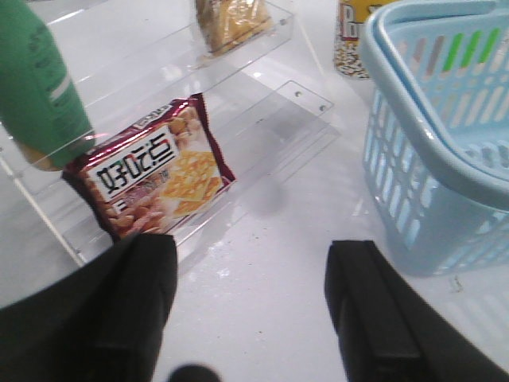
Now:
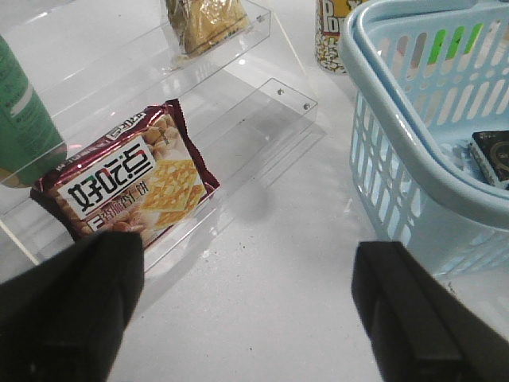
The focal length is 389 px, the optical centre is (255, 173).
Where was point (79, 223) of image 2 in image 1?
[104, 205]
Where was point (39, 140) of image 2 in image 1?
[72, 126]
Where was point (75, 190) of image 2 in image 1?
[103, 173]
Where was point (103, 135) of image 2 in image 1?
[131, 125]
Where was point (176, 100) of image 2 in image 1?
[200, 94]
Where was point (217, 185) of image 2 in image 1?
[233, 178]
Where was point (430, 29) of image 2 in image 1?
[448, 32]
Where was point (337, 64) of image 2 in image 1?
[354, 69]
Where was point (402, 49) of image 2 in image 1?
[419, 54]
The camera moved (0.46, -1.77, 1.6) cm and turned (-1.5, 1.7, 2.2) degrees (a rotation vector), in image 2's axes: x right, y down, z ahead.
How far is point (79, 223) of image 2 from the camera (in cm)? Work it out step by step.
In image 1: (104, 205)
Lens distortion: small
Corrected for the turn = (104, 205) rotated by (1.5, -1.7, -2.2) degrees = (92, 201)
Parallax in y = 201 - 223 = -22 px
Pixels from centre = 201 - 173 = 28 px
Depth = (focal length · move down - pixels from centre · move ahead) / parallax = (389 · (-1.77) - 28 · 1.6) / (-22) = (-688.53 - 44.8) / (-22) = -733.33 / (-22) = 33.3 cm
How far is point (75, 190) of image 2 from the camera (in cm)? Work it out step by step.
In image 1: (103, 173)
Lens distortion: small
Corrected for the turn = (103, 173) rotated by (1.5, -1.7, -2.2) degrees = (89, 169)
Parallax in y = 169 - 190 = -21 px
Pixels from centre = 169 - 173 = -4 px
Depth = (focal length · move down - pixels from centre · move ahead) / parallax = (389 · (-1.77) - (-4) · 1.6) / (-21) = (-688.53 - (-6.4)) / (-21) = -682.13 / (-21) = 32.5 cm
